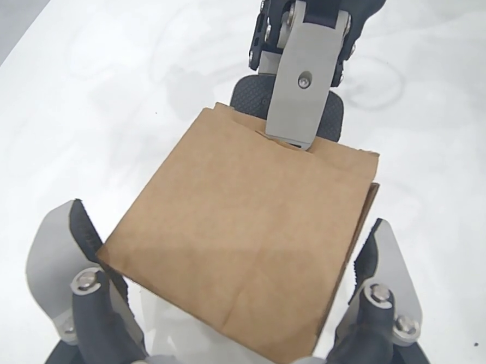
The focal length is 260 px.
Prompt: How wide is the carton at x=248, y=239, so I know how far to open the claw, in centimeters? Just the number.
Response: 8

